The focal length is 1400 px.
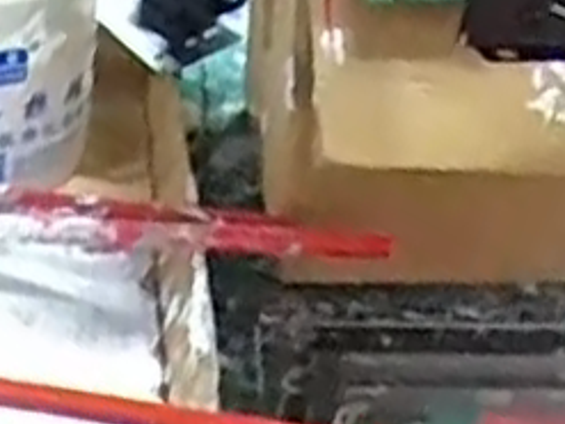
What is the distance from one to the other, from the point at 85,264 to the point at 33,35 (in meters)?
0.099

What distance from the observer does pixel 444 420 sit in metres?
0.624

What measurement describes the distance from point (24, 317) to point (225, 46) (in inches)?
8.52

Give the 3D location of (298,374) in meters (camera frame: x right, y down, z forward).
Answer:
(0.007, 0.070, 0.602)

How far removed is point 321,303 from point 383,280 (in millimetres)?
28

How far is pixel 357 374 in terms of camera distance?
60.4 centimetres

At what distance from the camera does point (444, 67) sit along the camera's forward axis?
0.500 m

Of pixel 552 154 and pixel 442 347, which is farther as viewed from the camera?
pixel 442 347

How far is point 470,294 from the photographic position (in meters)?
0.585

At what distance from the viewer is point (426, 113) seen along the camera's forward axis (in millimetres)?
499

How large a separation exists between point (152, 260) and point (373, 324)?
9.6 centimetres

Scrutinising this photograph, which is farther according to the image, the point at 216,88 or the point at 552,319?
the point at 216,88

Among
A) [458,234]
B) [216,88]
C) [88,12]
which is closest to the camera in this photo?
[458,234]

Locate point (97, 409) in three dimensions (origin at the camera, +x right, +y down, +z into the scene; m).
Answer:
(-0.064, 0.068, 0.478)

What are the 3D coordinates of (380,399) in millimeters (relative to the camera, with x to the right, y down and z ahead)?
(43, 82, 616)

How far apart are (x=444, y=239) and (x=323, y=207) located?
0.053 m

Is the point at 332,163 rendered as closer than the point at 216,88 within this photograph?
Yes

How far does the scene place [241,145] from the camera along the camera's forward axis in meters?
0.685

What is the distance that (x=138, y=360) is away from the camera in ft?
1.796

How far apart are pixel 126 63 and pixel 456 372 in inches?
9.10

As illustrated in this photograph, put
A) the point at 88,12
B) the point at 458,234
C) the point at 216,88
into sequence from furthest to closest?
the point at 216,88 → the point at 88,12 → the point at 458,234

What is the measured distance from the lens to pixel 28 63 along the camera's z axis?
0.595m

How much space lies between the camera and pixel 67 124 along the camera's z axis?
633mm
